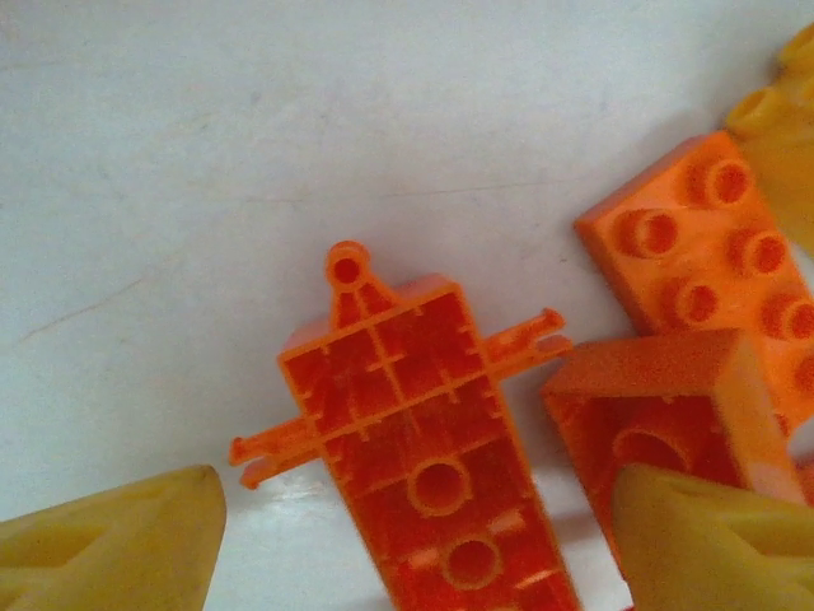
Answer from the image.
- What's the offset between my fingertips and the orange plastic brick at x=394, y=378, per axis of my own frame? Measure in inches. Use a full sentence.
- The gripper-frame move from the fingertips to the orange plastic brick at x=394, y=378 is 0.1 in left, 0.9 in up and 0.1 in forward.
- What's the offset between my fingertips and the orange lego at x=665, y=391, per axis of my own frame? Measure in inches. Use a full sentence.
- The gripper-frame move from the fingertips to the orange lego at x=665, y=391 is 1.6 in right, 0.9 in up and 0.1 in back.
